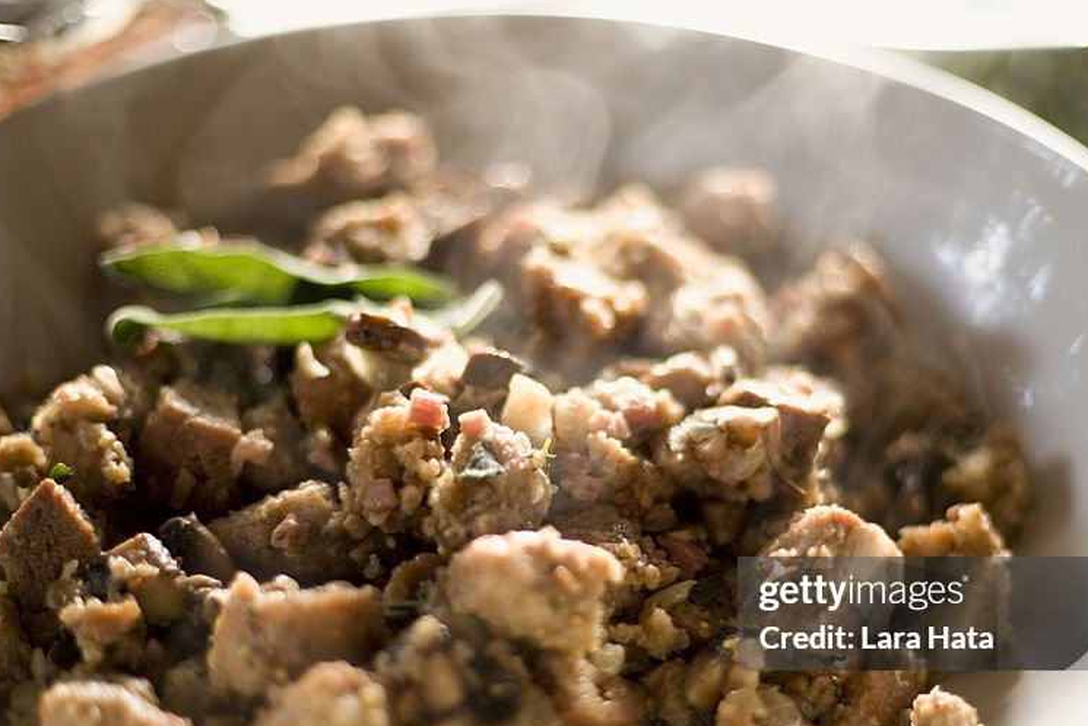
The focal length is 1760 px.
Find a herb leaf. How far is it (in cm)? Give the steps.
Position in the image: (260, 272)
Endpoints: (98, 263), (454, 287)
Apparent size = √((454 − 98)² + (287 − 263)²) = 357 px
Physical size ≈ 6.0 cm
Depth = focal length × physical size / apparent size = 1760 × 6.0 / 357 = 29.6 cm
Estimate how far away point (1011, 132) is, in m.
0.313
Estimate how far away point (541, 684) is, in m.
0.234
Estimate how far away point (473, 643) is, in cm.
23.1
